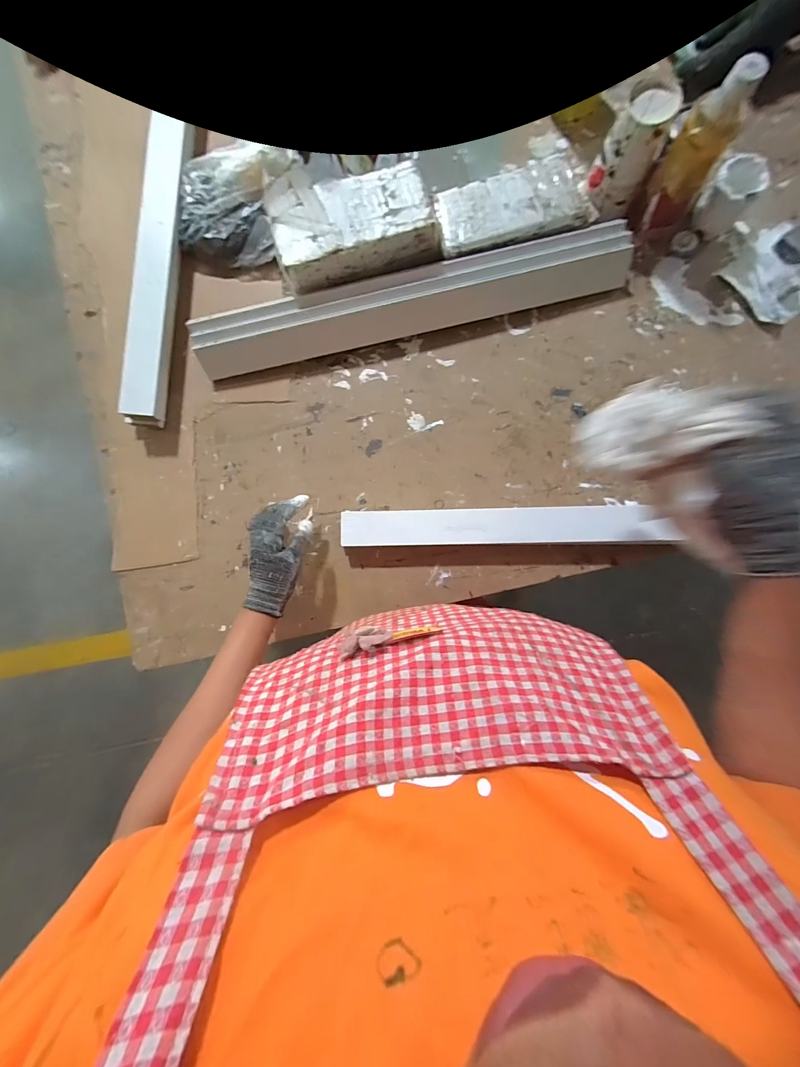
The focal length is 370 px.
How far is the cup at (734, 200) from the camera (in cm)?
51.6
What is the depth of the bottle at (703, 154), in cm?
46.8
